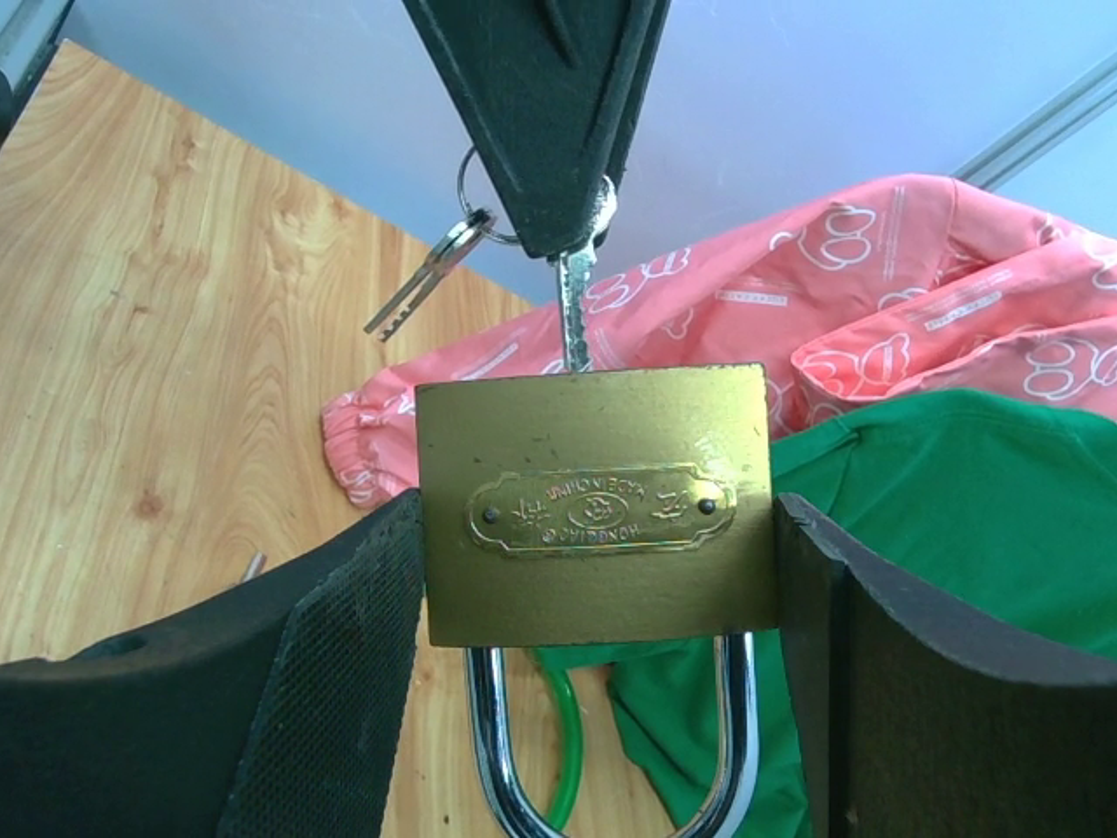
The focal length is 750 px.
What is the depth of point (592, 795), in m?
0.487
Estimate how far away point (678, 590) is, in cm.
13.7
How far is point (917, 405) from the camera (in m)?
0.339
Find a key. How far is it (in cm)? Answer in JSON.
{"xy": [459, 240], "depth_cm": 16.0}
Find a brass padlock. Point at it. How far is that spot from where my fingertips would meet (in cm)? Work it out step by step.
Where the fingertips would meet: pixel (605, 513), depth ~ 14.9 cm
Brass padlock: pixel (594, 470), depth ~ 13.6 cm
Ahead = object depth - fingertip depth = 13.6 - 14.9 = -1.3 cm
Right of the fingertips ~ -0.1 cm
Down from the fingertips ~ -0.9 cm
Total distance = sqrt(ahead**2 + right**2 + down**2) = sqrt((-1.3)**2 + (-0.1)**2 + (-0.9)**2) = 1.6 cm
